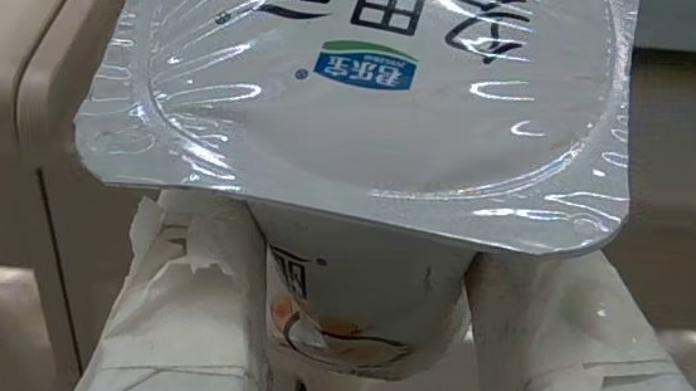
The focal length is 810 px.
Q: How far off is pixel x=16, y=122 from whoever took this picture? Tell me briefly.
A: Its depth is about 37.3 centimetres.
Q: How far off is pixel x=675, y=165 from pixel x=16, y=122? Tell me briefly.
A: I'd say 31.7 centimetres.
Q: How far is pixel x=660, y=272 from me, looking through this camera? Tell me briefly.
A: It's 42.7 centimetres away.
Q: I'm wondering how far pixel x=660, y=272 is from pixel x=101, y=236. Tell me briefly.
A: The distance is about 28.8 centimetres.
